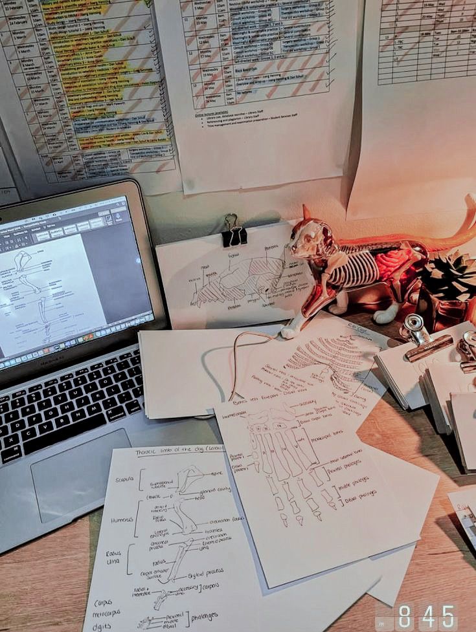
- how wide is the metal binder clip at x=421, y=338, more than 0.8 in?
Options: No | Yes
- Yes
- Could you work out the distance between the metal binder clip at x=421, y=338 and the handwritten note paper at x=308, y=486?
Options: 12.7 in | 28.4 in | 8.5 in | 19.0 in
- 8.5 in
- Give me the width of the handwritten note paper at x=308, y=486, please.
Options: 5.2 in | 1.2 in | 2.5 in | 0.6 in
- 5.2 in
